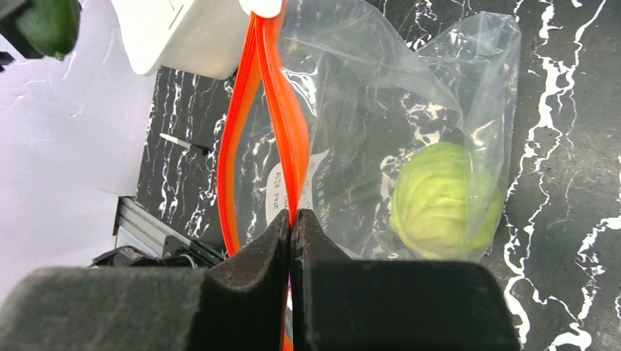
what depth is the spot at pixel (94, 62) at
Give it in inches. 24.7 in.
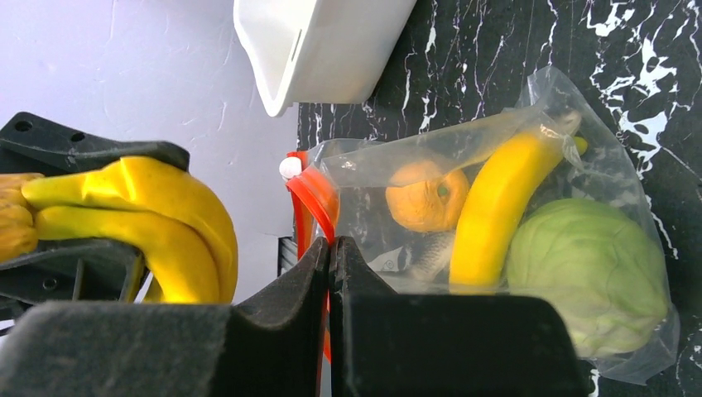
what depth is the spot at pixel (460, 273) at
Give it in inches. 10.1 in.
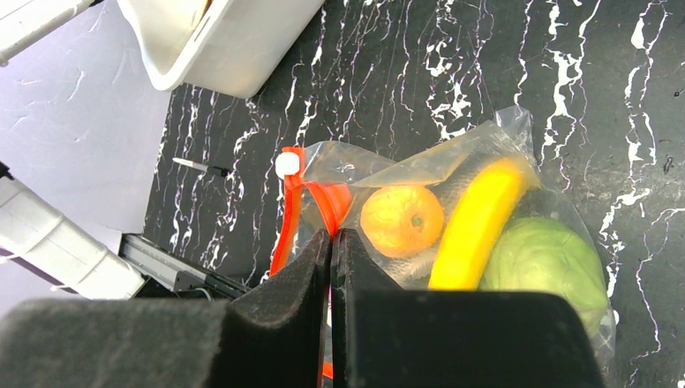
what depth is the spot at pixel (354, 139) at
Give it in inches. 18.9 in.
